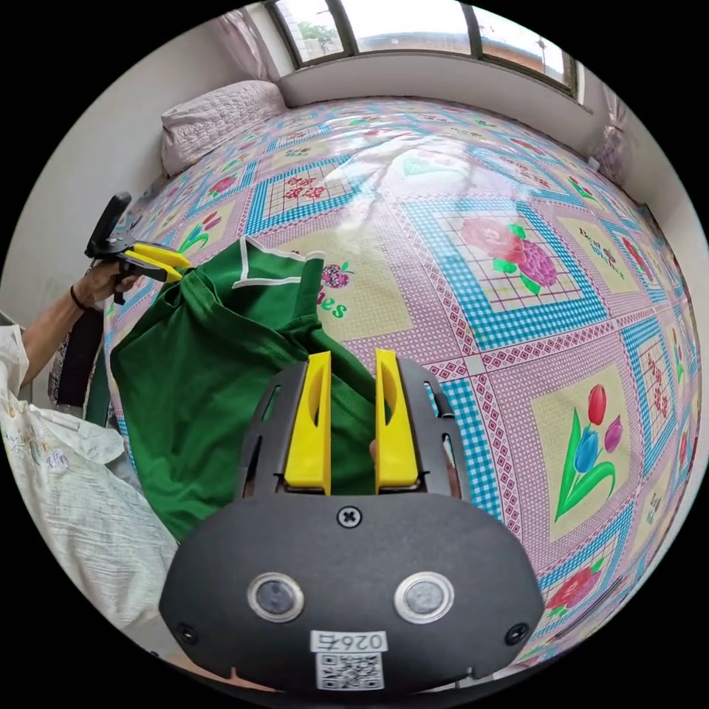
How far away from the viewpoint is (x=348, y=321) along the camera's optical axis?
20.6 cm

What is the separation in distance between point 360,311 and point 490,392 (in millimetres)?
147

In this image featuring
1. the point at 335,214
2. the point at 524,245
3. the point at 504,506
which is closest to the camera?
the point at 504,506

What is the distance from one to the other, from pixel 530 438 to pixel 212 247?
1.774 ft

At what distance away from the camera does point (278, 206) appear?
305 mm

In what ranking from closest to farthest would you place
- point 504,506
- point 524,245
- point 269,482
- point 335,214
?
point 269,482 < point 504,506 < point 524,245 < point 335,214

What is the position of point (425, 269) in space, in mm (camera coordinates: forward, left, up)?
(208, -77, 101)

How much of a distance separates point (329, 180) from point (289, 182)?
99 millimetres

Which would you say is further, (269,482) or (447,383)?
(447,383)

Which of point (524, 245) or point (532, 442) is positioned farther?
point (524, 245)

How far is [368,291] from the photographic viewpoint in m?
0.213

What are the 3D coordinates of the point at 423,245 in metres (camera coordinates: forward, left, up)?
(0.219, -0.082, 0.137)

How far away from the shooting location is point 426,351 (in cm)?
18.4

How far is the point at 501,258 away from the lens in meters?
0.196

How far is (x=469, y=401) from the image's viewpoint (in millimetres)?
164

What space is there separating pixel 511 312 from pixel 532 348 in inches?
1.72

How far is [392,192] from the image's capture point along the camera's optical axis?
0.859 feet

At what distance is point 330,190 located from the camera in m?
0.291

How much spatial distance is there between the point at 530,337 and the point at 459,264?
0.111m

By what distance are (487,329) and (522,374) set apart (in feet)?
0.182

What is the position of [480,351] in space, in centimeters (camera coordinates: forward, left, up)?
(17.4, -11.7, 1.0)

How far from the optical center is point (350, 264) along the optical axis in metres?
0.228
